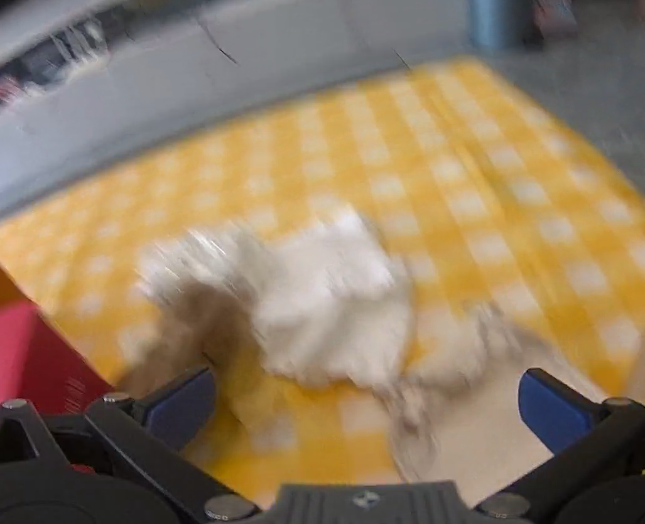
**Say whether pixel (21, 130) is located less than 300 cm from the camera that shot this. Answer yes or no.**
yes

**10 cm — is pixel (121, 452) closer than that to the camera? Answer yes or no.**
yes

**Relative to the camera, is pixel (73, 28) nearer than pixel (31, 368)? Answer yes or no.**
no

**distance from pixel (304, 494) to pixel (90, 90)? I need it in cm. Roughly is fine.**
about 177 cm

**What's the straight distance from pixel (31, 368) over to pixel (73, 28)? I need it in cm. Roughly is fine.**
about 177 cm

**Pixel (341, 448) further away than pixel (90, 90)? Answer yes or no.**
no

**Estimate how far pixel (341, 448) lies from pixel (21, 130) in the physical scene. I need it in cm. Roughly is fine.**
about 183 cm

